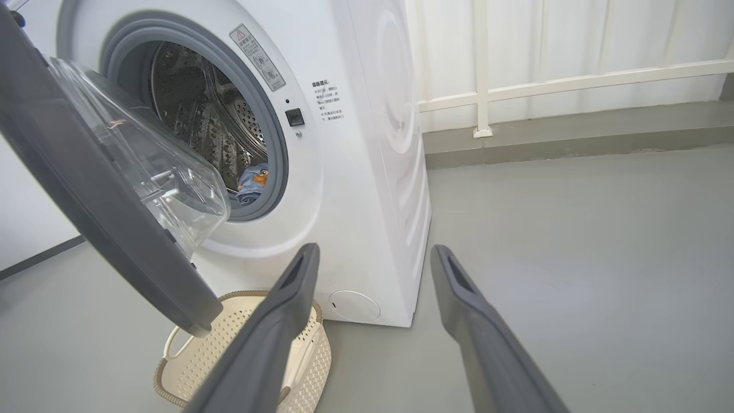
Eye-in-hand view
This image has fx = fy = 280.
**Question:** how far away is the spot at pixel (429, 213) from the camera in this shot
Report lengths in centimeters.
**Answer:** 75.3

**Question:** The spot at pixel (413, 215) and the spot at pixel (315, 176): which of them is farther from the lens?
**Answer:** spot at pixel (413, 215)

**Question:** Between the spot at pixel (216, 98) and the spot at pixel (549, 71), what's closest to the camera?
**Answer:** spot at pixel (216, 98)

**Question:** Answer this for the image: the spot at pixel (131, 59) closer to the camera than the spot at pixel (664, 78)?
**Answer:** yep

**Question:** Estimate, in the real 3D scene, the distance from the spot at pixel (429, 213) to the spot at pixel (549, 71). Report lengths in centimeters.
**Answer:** 65.7

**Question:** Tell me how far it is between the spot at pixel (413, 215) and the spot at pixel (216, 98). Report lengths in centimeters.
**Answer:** 55.6

